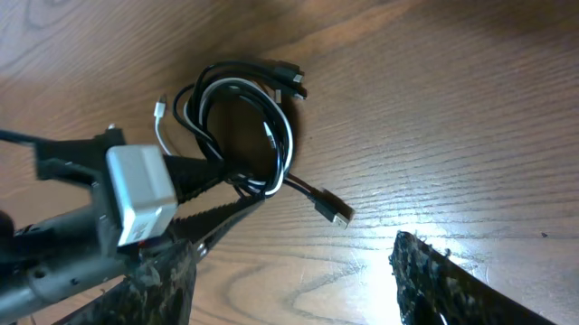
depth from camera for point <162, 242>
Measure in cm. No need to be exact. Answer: 19cm
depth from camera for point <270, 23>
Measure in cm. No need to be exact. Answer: 25cm
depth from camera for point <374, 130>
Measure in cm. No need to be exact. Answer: 23cm
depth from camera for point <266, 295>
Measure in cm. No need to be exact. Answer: 32cm
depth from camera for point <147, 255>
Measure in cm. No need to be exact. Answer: 19cm
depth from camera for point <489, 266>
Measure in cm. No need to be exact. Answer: 20cm
